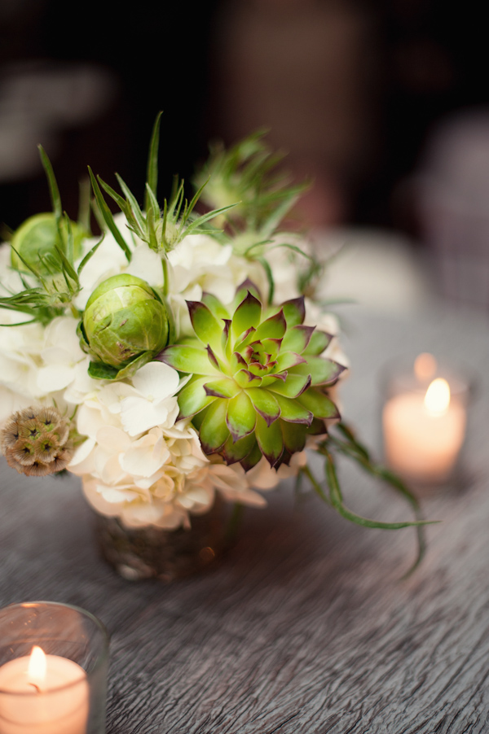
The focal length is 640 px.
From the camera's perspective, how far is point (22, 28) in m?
2.75

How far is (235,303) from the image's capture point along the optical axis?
1.65 feet

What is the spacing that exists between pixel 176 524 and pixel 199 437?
10cm

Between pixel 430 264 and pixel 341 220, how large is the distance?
119 centimetres

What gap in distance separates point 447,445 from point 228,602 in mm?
322

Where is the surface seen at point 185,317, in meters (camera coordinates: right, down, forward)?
(-0.05, -0.04, 0.50)

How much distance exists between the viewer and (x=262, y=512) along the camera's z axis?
27.4 inches

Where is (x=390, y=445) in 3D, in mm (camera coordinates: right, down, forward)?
(176, 95, 769)

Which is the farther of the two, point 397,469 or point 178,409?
point 397,469

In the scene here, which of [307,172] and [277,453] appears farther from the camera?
[307,172]

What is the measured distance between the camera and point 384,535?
0.68m

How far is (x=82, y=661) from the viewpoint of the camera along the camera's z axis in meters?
0.43

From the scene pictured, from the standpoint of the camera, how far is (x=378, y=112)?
3.03m

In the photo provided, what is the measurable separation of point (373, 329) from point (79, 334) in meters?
0.71

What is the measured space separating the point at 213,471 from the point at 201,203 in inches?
83.0

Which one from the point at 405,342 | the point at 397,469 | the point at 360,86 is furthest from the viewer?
the point at 360,86

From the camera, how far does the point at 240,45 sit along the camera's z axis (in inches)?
120

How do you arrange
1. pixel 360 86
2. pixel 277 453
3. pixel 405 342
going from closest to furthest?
pixel 277 453
pixel 405 342
pixel 360 86

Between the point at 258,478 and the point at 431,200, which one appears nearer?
the point at 258,478

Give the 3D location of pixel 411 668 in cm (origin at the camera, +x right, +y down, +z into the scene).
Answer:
(14, 25, 52)

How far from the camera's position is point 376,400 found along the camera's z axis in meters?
0.90

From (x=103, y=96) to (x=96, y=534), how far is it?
2.41 metres

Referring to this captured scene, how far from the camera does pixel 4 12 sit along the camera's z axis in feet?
8.73
